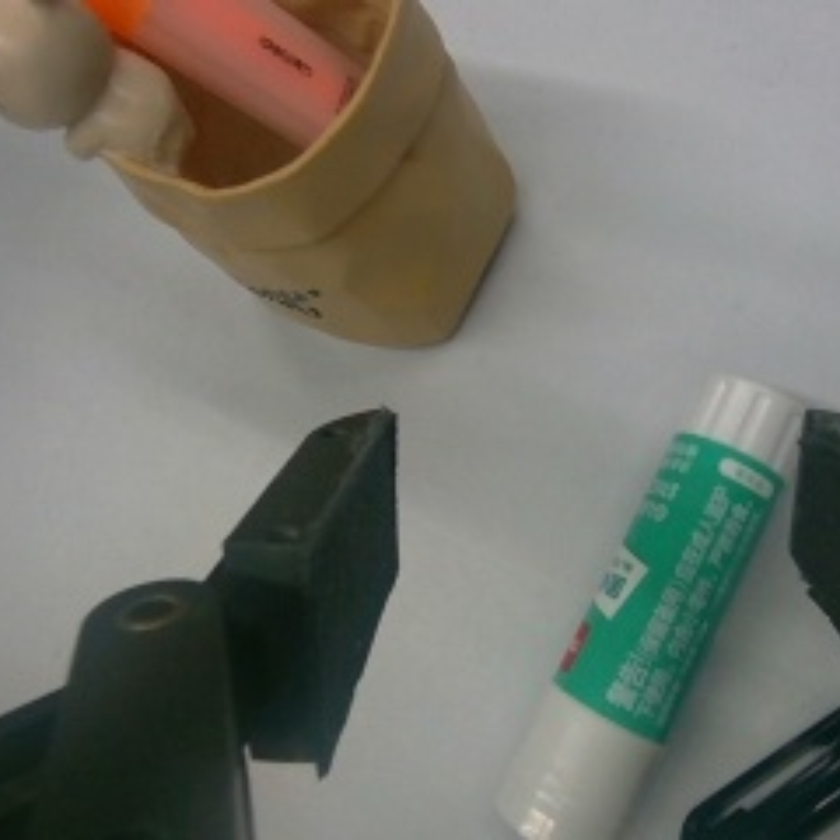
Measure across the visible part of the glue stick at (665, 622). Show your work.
Real size ≈ 2.4 cm
Opposite edges: (595, 588), (709, 643)
Size in pixels = sqrt((709 - 595)^2 + (643 - 588)^2) = 127 px
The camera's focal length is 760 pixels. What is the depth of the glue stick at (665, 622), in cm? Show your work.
Depth = focal length * real size / size in pixels = 760 * 2.4 / 127 = 14.4 cm
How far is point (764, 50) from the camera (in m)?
0.203
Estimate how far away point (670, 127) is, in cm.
20.4
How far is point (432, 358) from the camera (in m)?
0.205
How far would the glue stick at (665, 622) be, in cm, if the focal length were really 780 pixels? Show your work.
Depth = focal length * real size / size in pixels = 780 * 2.4 / 127 = 14.7 cm
